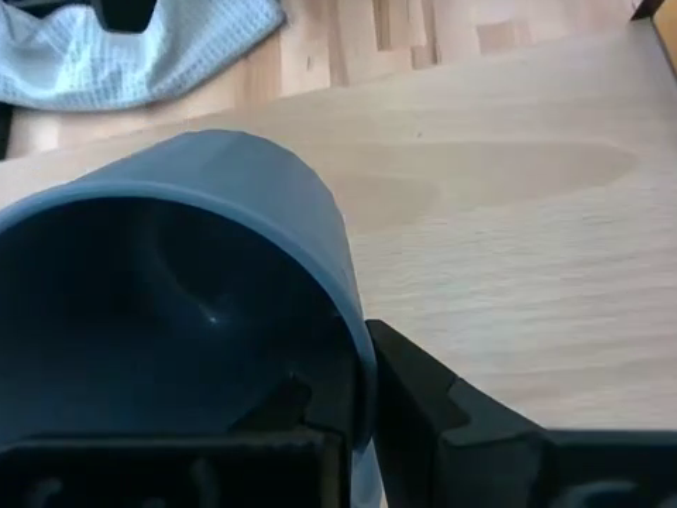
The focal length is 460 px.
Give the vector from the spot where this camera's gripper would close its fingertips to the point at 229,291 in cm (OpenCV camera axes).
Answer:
(-4.1, -0.8, 4.0)

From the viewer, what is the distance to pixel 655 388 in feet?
0.604

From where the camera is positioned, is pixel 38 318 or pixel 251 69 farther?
pixel 251 69

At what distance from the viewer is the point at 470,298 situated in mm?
200

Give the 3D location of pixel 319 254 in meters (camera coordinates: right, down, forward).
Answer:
(-0.003, 0.000, 0.079)

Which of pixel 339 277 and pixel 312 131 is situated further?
pixel 312 131

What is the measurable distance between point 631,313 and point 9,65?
0.520m

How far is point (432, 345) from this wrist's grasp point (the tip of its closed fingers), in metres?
0.095

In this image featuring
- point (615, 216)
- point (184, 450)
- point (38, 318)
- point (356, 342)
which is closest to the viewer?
point (184, 450)

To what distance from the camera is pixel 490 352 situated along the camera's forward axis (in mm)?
194

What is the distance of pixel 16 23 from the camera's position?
16.77 inches

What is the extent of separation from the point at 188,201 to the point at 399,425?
4.9cm

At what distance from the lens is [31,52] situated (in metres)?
0.418

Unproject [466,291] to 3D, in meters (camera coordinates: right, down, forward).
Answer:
(0.055, 0.016, 0.201)

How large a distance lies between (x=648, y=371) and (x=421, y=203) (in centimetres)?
11.4

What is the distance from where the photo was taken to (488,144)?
21.9 centimetres

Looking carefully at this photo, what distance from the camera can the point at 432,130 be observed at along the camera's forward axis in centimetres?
22.3

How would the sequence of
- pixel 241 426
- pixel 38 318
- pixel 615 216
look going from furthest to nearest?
pixel 615 216 > pixel 38 318 > pixel 241 426

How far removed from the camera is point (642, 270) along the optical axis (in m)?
0.197

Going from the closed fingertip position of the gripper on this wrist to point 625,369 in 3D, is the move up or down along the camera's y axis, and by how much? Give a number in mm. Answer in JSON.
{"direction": "down", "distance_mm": 26}

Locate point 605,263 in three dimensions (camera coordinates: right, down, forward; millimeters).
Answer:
(113, 4, 199)

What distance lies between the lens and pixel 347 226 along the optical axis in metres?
0.213

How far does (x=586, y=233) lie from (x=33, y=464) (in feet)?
0.707

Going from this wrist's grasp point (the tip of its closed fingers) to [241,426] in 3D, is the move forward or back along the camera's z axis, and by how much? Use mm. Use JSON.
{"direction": "back", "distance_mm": 50}

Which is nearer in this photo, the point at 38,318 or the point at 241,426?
the point at 241,426

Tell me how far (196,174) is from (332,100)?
16.3 centimetres

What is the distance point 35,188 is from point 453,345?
228 mm
